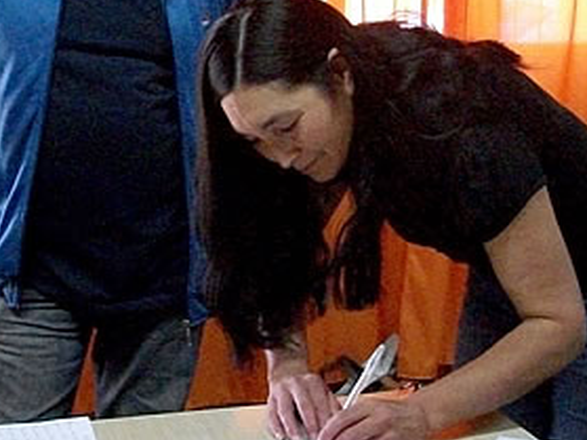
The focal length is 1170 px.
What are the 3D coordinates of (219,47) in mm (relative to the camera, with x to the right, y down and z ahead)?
(-90, -212, 1421)

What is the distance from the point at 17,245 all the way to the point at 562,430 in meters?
0.86

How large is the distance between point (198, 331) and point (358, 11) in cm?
117

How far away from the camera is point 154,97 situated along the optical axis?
1.85 m

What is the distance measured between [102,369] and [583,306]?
0.85 metres

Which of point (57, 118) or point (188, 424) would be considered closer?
point (188, 424)

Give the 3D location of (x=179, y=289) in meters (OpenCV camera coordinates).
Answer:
(-0.18, 0.11, 1.91)

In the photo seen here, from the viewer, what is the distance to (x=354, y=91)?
1.44 m

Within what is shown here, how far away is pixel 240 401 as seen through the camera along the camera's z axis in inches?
112

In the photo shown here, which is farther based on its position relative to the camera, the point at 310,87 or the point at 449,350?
the point at 449,350

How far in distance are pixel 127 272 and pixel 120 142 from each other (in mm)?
208

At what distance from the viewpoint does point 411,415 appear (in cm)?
139

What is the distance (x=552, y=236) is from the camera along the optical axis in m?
1.40

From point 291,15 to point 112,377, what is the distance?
81cm

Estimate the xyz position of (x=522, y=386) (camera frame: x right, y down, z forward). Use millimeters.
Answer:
(279, 202, 1437)

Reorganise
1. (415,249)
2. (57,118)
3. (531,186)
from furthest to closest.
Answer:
1. (415,249)
2. (57,118)
3. (531,186)

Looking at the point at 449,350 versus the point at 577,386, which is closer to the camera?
the point at 577,386

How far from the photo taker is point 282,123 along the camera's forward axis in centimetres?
142

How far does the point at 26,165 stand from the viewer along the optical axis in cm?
182

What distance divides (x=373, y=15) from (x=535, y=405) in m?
1.44

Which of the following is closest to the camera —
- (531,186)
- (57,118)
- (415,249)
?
(531,186)

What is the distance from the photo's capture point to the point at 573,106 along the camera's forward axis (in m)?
3.05

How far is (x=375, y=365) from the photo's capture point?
1.46 m
